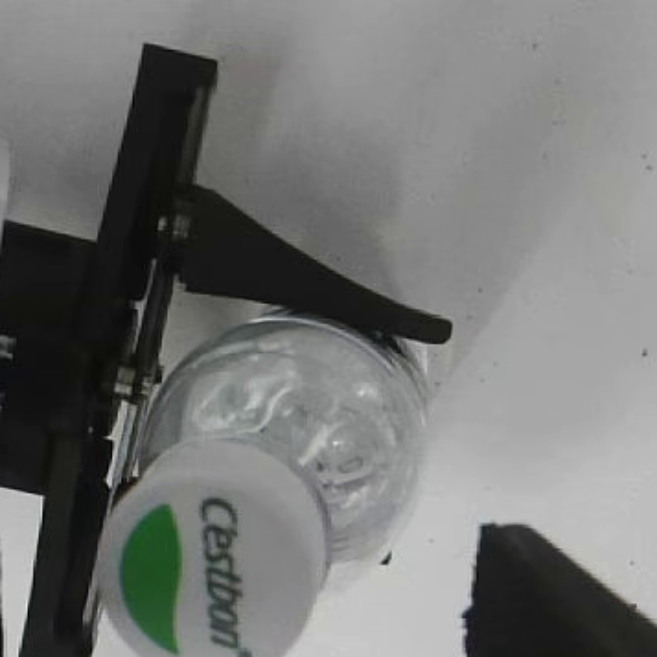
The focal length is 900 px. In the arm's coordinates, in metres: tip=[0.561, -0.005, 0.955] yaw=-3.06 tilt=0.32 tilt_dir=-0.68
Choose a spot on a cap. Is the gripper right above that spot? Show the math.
Cap: pixel (203, 582)
Going straight down, the gripper lands at: (239, 596)
Gap right in the image: about -0.005 m
Gap up in the image: about 0.001 m
Image right, in the arm's axes = (cos(yaw), sin(yaw)) = (cos(-3.06), sin(-3.06)) = (-0.997, -0.082)
Image up, in the arm's axes = (-sin(yaw), cos(yaw)) = (0.082, -0.997)
Move = gap right * image right + gap up * image up = -0.005 * (-0.997, -0.082) + 0.001 * (0.082, -0.997) = (0.005, -0.001) m
Goal = tip + move = (0.561, -0.005) + (0.005, -0.001) = (0.566, -0.006) m
Distance to move = sqrt(0.005^2 + (-0.001)^2) = 0.005 m
Lined up (within 0.02 m)? 0.005 < 0.02, so yes
